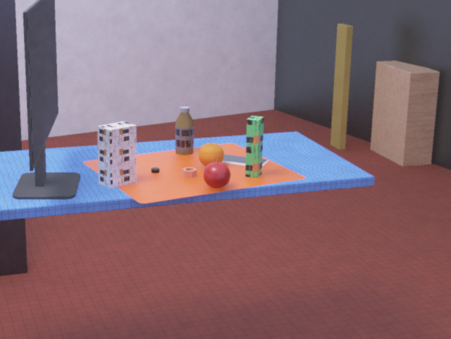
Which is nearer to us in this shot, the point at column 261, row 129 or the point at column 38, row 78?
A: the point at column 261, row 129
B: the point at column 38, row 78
B: the point at column 38, row 78
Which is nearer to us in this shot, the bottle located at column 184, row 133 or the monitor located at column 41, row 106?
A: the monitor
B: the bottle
A: the monitor
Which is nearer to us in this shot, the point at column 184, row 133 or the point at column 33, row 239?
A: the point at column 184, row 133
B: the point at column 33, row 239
A: the point at column 184, row 133
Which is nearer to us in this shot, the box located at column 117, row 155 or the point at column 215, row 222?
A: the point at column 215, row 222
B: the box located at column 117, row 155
B: the box located at column 117, row 155
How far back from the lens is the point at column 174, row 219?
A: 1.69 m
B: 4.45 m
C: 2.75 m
B: 4.45 m
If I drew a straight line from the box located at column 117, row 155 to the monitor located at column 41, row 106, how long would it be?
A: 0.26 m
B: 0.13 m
A: 0.26 m
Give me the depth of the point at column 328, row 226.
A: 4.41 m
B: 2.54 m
A: 4.41 m
